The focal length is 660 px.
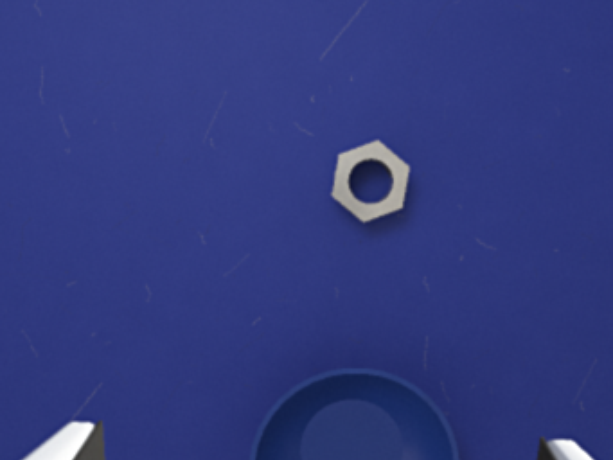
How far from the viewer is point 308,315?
380mm

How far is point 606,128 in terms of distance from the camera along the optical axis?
14.61 inches

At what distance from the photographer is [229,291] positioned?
38.0cm

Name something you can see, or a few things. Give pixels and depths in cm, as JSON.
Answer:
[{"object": "nut", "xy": [396, 180], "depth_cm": 35.5}]

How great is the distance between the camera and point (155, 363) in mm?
383

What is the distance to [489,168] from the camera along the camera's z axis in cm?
37.4

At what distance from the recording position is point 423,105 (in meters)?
0.37
